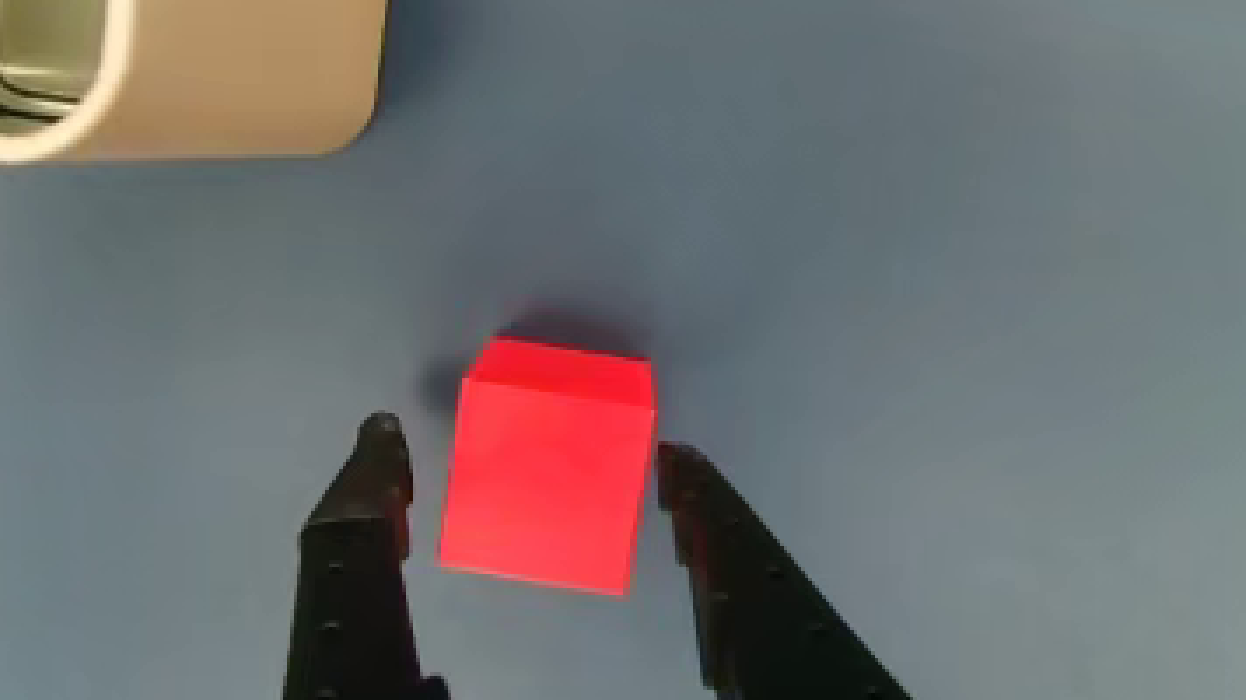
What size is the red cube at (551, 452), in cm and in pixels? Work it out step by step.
Real span ≈ 3.7 cm
Edges: (531, 578), (568, 350)
Span in the image = sqrt((568 - 531)^2 + (578 - 350)^2) = 231 px
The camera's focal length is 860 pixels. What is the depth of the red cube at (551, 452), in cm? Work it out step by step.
Distance = focal length * real span / span in the image = 860 * 3.7 / 231 = 13.8 cm
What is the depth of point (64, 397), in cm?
16.5
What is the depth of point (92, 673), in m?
0.171
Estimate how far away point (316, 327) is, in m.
0.163
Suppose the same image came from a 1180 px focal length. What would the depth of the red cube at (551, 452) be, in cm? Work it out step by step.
Distance = focal length * real span / span in the image = 1180 * 3.7 / 231 = 18.9 cm
